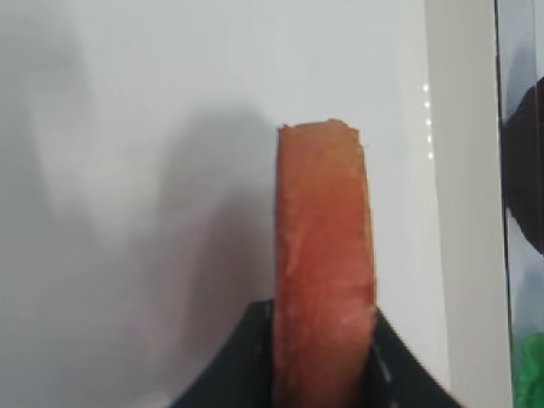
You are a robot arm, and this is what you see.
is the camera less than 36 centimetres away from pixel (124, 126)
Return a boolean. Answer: True
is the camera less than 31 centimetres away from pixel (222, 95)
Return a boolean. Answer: True
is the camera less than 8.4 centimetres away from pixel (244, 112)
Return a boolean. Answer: False
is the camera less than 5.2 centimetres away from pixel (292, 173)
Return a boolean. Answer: False
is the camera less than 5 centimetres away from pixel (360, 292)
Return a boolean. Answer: False
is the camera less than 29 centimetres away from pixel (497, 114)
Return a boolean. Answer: True
